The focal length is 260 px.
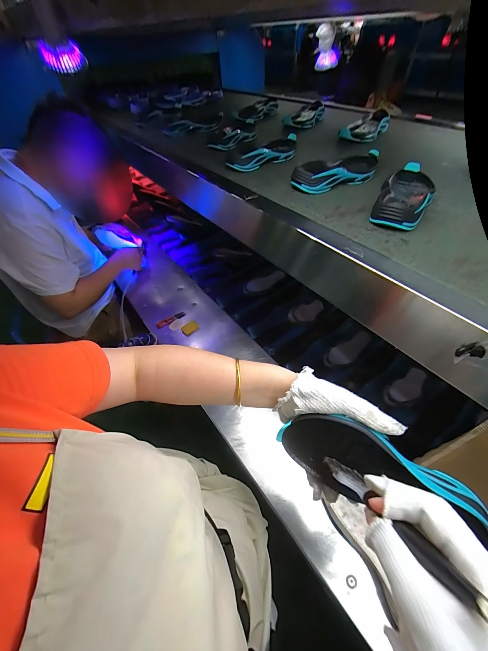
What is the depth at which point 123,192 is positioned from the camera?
1267 millimetres

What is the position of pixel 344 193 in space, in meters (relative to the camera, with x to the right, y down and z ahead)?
(0.202, -0.265, 0.519)

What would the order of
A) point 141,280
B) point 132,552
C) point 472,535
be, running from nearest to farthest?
point 132,552
point 472,535
point 141,280

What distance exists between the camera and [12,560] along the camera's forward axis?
131mm

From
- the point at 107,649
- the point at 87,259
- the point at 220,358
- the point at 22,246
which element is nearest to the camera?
the point at 107,649

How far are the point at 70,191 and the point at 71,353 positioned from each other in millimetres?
1421

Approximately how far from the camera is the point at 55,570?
13.5cm

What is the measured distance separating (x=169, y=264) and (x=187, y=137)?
1.510 feet

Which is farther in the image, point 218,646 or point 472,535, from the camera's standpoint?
point 472,535

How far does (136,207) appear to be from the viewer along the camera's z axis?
154.8 cm

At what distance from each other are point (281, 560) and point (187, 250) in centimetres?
133.1

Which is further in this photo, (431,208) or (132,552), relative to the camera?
(431,208)

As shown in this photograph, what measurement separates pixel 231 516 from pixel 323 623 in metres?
0.877

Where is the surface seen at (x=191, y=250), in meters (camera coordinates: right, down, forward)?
(-0.250, -0.351, 1.221)

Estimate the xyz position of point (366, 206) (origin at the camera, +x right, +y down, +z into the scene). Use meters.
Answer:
(0.224, -0.218, 0.473)

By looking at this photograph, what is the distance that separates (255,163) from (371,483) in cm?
65.6

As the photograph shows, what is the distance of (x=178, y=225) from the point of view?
137.0 cm

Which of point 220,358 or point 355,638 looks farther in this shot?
point 355,638

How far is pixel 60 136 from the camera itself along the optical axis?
3.297ft

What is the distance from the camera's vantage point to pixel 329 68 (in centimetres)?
117.0

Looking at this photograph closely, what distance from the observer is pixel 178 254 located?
123.1cm

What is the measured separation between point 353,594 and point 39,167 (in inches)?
70.38

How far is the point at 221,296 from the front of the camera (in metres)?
0.989
